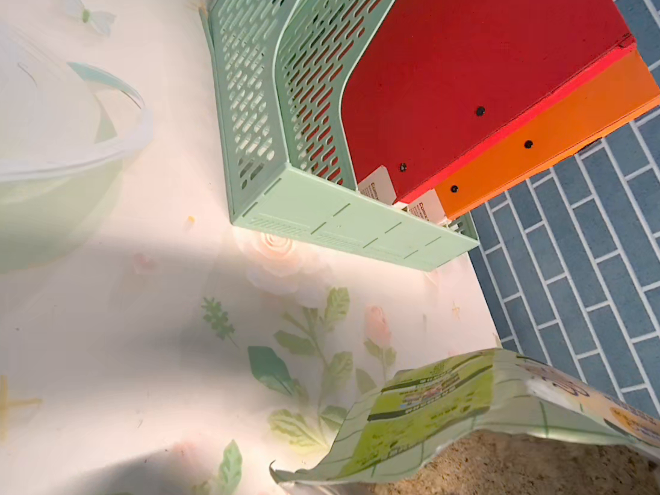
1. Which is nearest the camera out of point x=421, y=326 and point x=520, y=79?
point x=520, y=79
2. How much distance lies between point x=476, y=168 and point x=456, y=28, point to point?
0.141 m
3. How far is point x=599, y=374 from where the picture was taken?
0.618 m
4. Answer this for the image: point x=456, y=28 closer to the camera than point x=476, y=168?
yes
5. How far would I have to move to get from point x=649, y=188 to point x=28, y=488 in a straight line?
0.775 m
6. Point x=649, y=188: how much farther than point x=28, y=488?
0.366 m
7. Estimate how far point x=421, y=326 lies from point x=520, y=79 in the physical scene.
0.303 m
